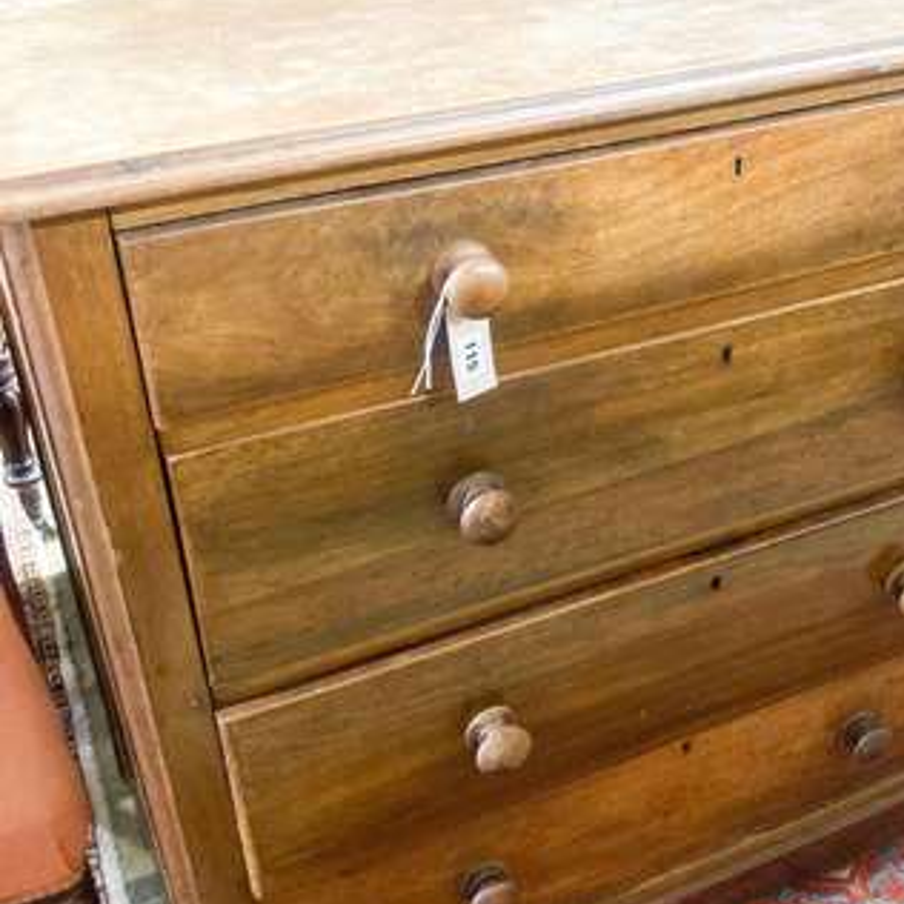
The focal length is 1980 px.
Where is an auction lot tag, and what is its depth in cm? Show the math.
Location: (470, 356)
Opposite edges: (462, 316), (479, 396)
Size in pixels = √((479 - 462)² + (396 - 316)²) = 82 px
Actual size ≈ 6.3 cm
Depth = focal length × actual size / size in pixels = 1980 × 6.3 / 82 = 152.1 cm
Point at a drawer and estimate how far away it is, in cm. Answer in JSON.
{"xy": [619, 233], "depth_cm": 155.6}
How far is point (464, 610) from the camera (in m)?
1.669
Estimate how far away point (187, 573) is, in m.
1.536
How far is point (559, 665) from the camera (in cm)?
174.7
